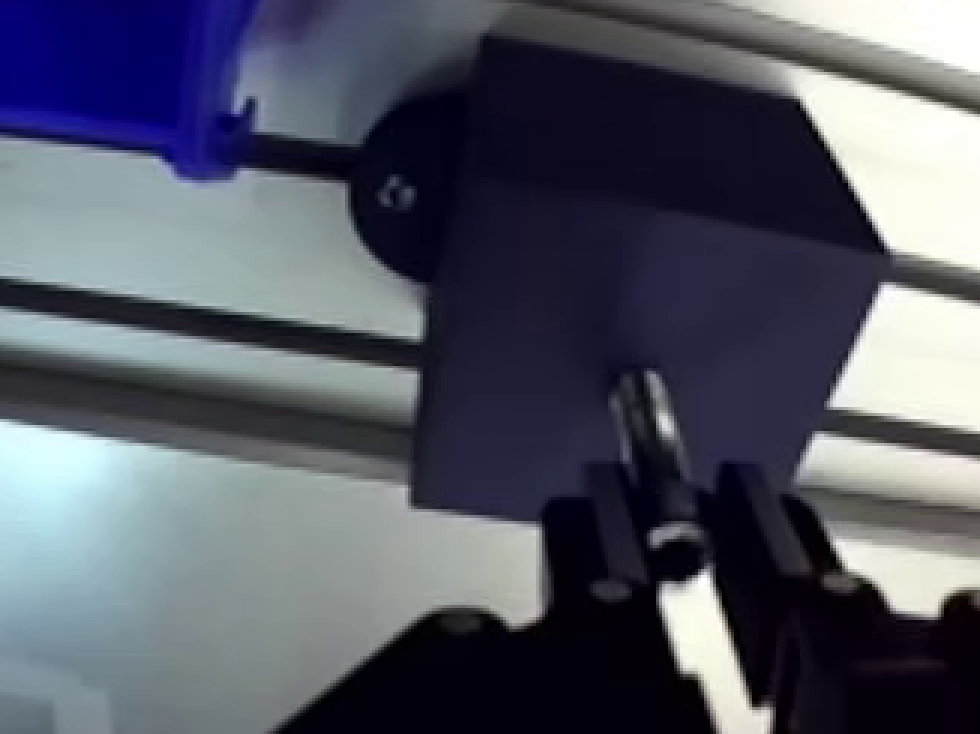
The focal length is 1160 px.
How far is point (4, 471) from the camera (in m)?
0.300
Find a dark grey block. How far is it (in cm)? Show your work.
Location: (615, 274)
Endpoints: (439, 267), (850, 352)
Span in pixels = √((850 - 439)² + (352 - 267)²) = 420 px
True span ≈ 7.7 cm
Distance = focal length · true span / span in pixels = 1160 · 7.7 / 420 = 21.3 cm
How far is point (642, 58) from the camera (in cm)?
24.2
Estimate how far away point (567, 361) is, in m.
0.206
